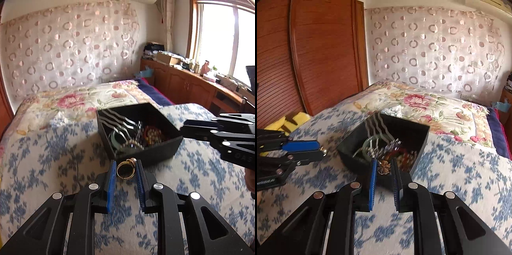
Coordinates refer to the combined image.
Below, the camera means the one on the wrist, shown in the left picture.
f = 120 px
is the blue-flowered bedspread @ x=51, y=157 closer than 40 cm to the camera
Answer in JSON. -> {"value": true}
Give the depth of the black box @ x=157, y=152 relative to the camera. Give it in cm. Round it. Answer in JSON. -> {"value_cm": 19}
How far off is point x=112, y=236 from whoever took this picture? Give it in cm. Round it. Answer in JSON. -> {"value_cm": 11}
